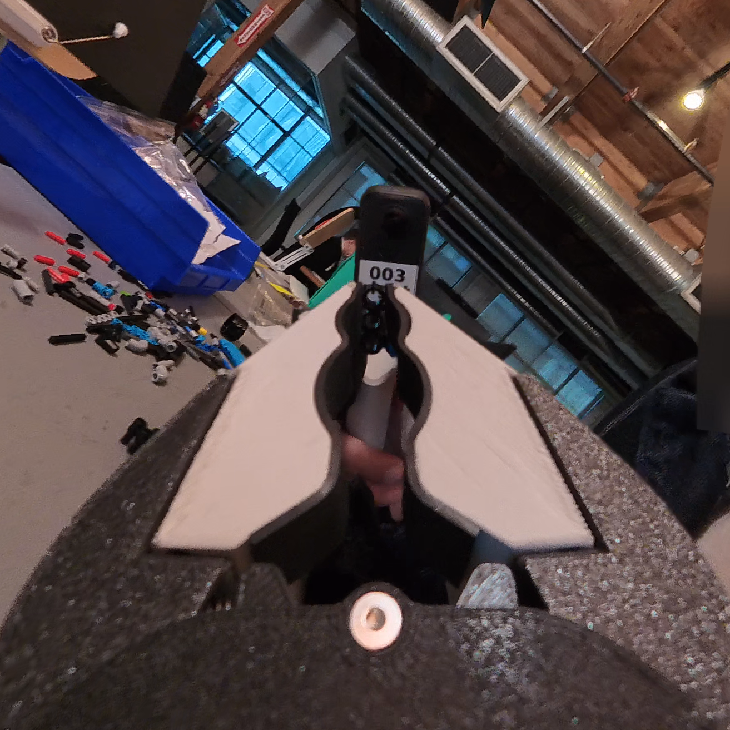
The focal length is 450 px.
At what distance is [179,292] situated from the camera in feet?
1.818

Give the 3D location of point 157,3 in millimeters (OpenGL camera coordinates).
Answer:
(-202, 355, -421)

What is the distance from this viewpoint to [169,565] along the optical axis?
64 mm

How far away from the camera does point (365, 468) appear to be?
25.1 cm

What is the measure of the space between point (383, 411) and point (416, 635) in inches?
7.35

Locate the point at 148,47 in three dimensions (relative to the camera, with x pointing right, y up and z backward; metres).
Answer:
(-0.215, 0.318, -0.433)

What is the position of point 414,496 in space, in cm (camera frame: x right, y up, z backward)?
(0.8, -2.1, -7.3)

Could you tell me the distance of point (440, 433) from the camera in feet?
0.268

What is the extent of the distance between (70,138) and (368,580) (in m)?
0.511

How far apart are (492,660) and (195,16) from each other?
618mm

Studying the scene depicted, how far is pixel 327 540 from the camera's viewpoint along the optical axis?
2.97 inches

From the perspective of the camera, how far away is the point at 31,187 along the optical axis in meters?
0.475

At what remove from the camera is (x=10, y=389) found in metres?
0.236

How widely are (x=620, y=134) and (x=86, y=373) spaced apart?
4.597 metres

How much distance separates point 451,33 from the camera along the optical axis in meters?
3.130

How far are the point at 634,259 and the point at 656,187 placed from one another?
2.911 feet

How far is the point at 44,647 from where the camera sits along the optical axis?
57 millimetres
